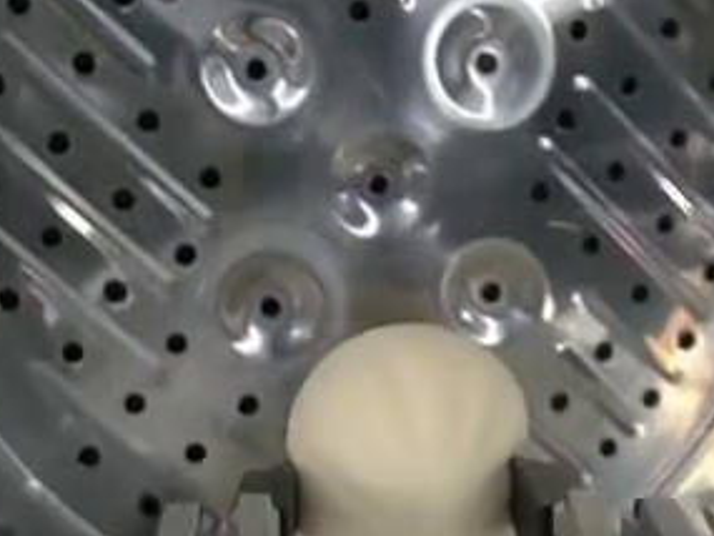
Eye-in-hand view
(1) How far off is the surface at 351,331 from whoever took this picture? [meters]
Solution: 0.26 meters
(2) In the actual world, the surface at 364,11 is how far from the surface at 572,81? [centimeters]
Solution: 7 centimeters
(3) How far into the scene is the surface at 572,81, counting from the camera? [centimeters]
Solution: 26 centimeters
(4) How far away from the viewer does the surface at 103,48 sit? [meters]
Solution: 0.25 meters
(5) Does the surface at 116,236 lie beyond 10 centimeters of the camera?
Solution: yes
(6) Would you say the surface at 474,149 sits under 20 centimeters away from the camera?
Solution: no
